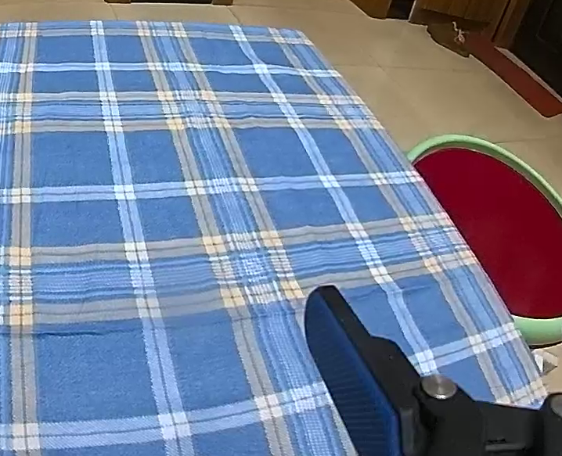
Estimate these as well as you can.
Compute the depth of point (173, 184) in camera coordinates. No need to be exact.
31 cm from the camera.
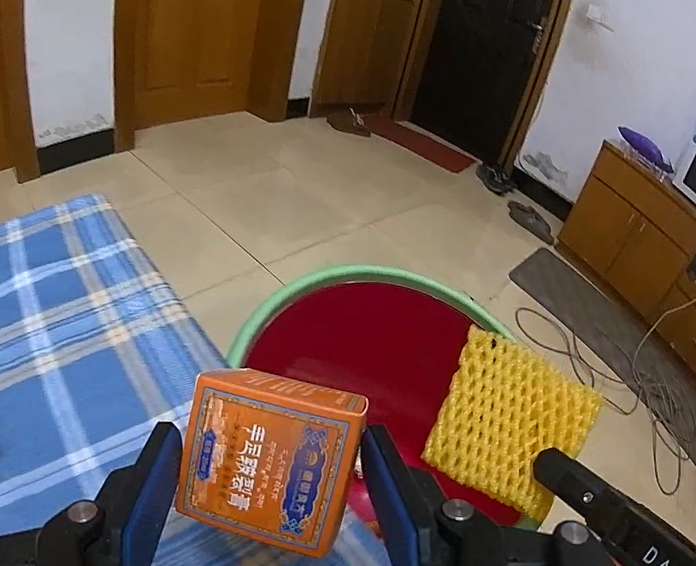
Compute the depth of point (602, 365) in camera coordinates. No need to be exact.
126 cm from the camera.
